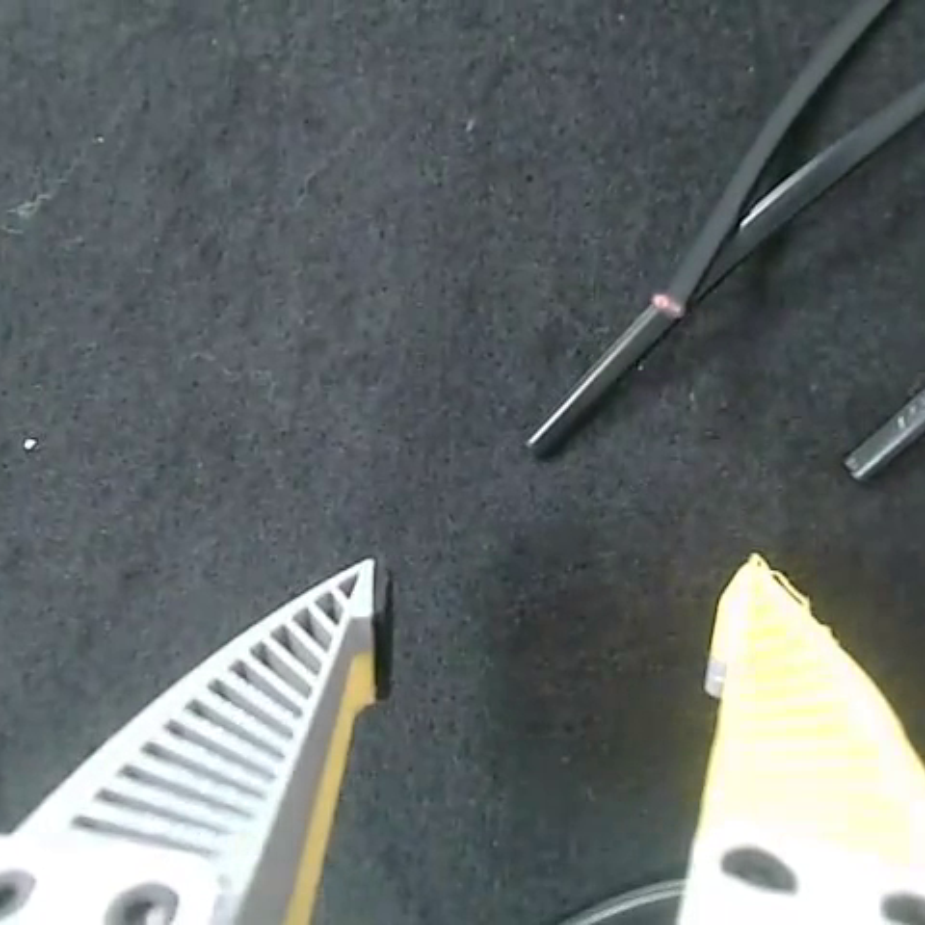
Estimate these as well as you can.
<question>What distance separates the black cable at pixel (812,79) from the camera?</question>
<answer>approximately 147 mm</answer>
